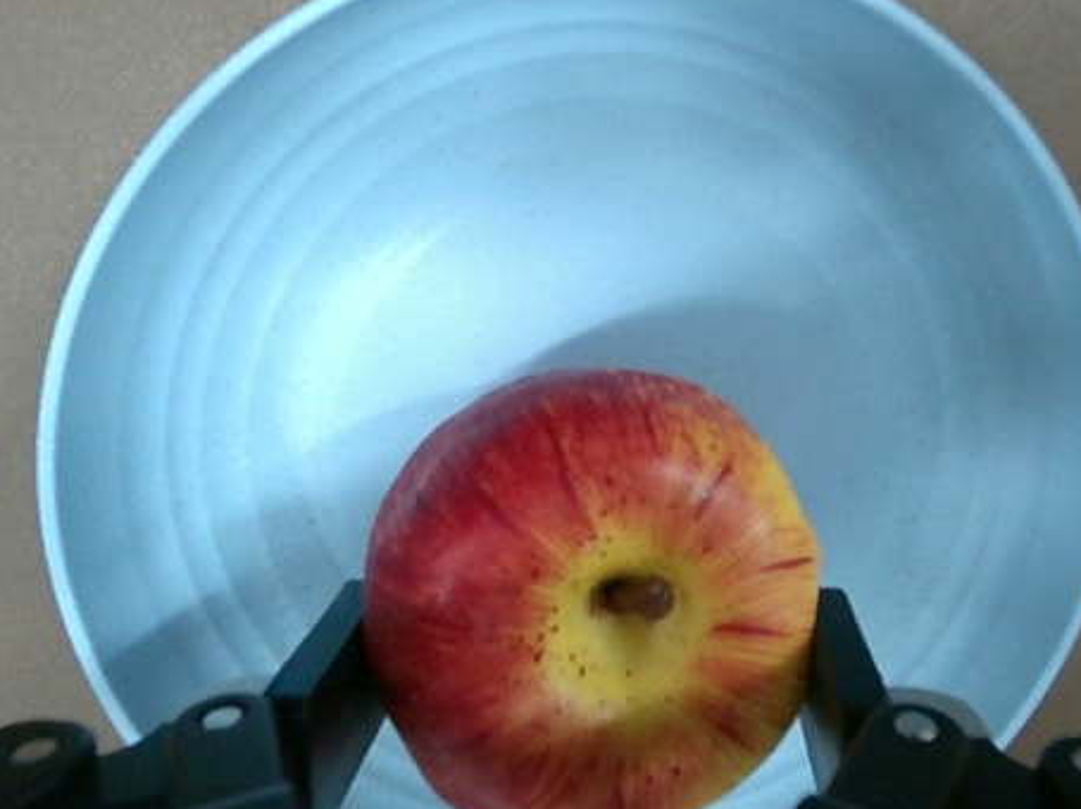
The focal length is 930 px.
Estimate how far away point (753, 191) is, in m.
0.184
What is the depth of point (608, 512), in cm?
12.7
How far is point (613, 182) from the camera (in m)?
0.181
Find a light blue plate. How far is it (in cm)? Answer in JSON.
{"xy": [663, 146], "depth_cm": 18.0}
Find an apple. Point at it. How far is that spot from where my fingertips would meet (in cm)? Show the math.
Where the fingertips would meet: at (594, 658), depth ≈ 16.4 cm
Apple: at (594, 555), depth ≈ 12.7 cm
Forward = object depth - fingertip depth = 12.7 - 16.4 = -3.7 cm
Right of the fingertips ≈ 0.2 cm
Down from the fingertips ≈ -2.9 cm
Total distance = √(forward² + right² + down²) = √((-3.7)² + 0.2² + (-2.9)²) = 4.7 cm
